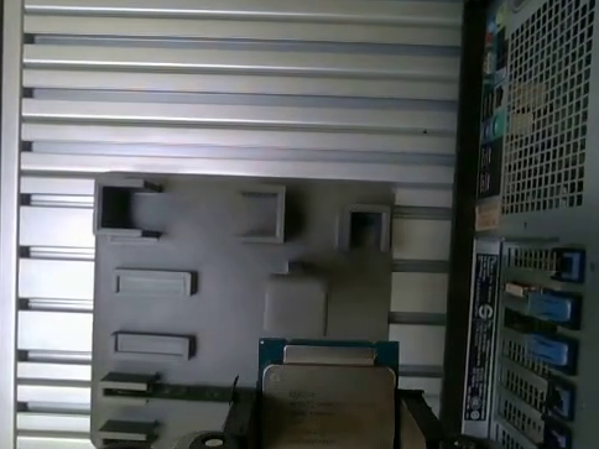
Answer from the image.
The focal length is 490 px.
Prompt: Which is the far one, the fixture plate at [217, 234] or the point at [572, 115]?
Response: fixture plate at [217, 234]

Prompt: Which one is more in the foreground, the point at [420, 68] or the point at [369, 385]?
Response: point at [369, 385]

Prompt: what is distance of the cpu at [326, 419] to the camera
Give it in cm. Digits only.
Response: 15.1

Prompt: I want to know how far the computer case at [567, 178] is from the camera. Give it in cm. Digits only.
Response: 23.6

